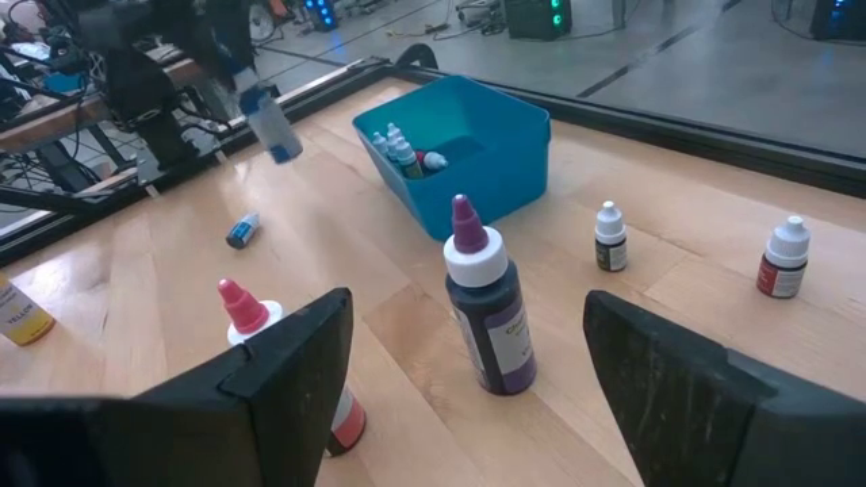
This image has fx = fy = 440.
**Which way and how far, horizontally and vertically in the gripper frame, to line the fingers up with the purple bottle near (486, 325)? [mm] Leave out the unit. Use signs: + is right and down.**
(14, 51)

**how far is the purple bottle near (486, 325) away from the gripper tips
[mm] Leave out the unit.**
96

